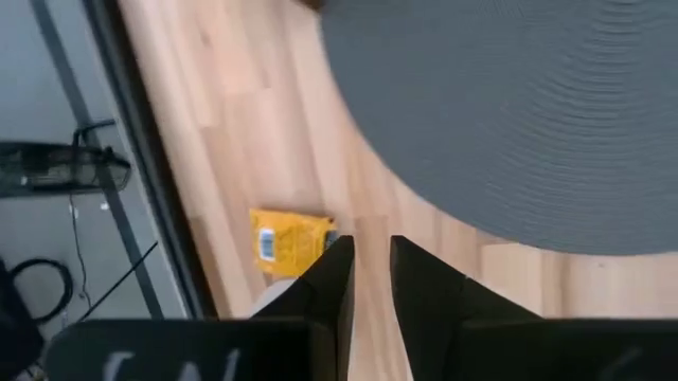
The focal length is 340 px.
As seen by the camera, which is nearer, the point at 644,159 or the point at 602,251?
the point at 644,159

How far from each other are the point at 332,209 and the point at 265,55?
12.8 centimetres

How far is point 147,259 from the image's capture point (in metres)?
1.455

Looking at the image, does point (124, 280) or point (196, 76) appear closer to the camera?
point (196, 76)

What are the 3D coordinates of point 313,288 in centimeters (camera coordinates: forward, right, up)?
(7.0, -0.6, -1.9)

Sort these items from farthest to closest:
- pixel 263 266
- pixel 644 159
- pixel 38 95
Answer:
pixel 38 95
pixel 263 266
pixel 644 159

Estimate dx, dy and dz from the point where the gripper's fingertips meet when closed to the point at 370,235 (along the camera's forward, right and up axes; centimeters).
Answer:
(16.9, 1.3, -1.5)

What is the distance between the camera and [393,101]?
0.242m

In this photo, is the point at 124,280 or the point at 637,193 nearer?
the point at 637,193

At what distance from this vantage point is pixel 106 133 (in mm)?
1297

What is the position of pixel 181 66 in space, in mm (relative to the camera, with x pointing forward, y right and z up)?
(270, -127, 101)

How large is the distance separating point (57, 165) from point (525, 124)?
4.123 feet

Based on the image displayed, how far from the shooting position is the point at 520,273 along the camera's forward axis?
0.858 ft

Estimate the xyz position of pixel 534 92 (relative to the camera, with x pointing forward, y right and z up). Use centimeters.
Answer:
(22.1, 12.5, 6.6)

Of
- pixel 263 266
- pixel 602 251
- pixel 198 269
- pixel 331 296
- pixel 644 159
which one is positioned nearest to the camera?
pixel 331 296

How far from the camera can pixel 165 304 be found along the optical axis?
1.511 metres

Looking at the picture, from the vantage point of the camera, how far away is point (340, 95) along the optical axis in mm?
249

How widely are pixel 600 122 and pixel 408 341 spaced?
0.214 meters

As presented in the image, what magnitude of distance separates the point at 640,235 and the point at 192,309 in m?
0.368

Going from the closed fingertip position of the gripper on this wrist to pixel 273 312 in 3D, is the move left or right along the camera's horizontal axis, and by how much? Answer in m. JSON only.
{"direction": "left", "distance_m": 0.022}

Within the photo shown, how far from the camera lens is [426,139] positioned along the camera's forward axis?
24.5 centimetres

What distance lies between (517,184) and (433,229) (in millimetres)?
67

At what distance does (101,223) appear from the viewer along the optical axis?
1451 mm

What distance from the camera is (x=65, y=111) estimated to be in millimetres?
1323

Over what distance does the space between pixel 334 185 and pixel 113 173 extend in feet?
3.493

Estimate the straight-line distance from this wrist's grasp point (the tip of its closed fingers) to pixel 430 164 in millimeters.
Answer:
155

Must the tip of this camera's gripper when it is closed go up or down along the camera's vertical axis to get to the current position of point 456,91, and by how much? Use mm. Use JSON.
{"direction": "up", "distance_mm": 88}
